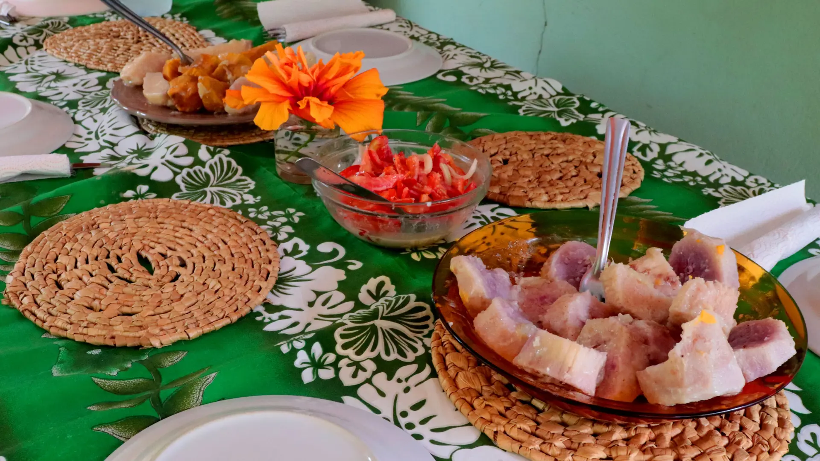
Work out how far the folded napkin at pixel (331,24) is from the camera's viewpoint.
1.58m

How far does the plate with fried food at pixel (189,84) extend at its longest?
0.22m

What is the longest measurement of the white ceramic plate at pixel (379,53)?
0.23m

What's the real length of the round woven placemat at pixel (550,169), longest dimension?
0.21m

